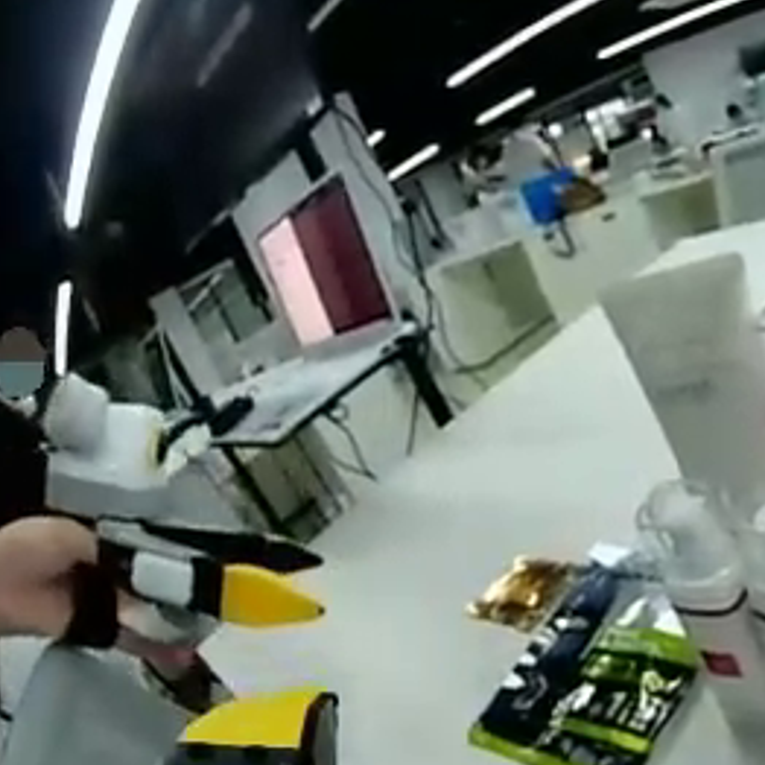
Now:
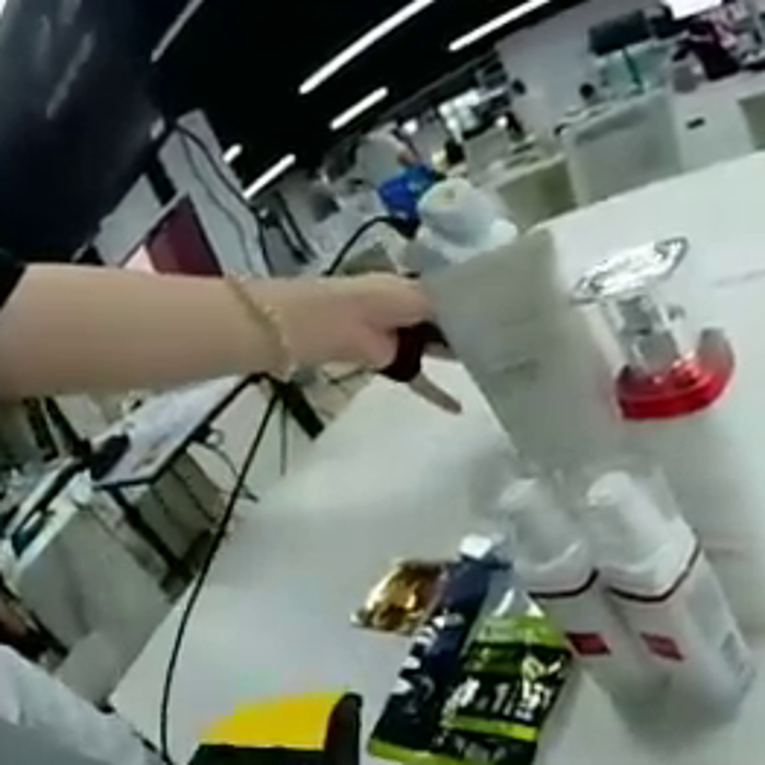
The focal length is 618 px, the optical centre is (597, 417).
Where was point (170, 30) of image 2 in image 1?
[321, 12]
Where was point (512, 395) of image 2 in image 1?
[681, 413]
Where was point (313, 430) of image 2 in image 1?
[442, 417]
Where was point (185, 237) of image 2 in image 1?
[335, 215]
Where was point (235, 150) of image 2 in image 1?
[378, 135]
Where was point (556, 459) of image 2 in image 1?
[722, 480]
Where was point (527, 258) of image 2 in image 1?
[713, 280]
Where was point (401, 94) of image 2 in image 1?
[548, 97]
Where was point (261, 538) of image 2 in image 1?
[376, 517]
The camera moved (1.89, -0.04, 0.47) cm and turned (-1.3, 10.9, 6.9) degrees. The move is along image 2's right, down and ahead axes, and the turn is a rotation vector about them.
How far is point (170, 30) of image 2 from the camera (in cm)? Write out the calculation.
In image 1: (321, 12)
Lens distortion: too large to triangulate
Depth ≈ 259.1 cm
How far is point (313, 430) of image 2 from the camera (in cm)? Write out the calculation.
In image 1: (442, 417)
Lens distortion: too large to triangulate
Depth ≈ 93.0 cm
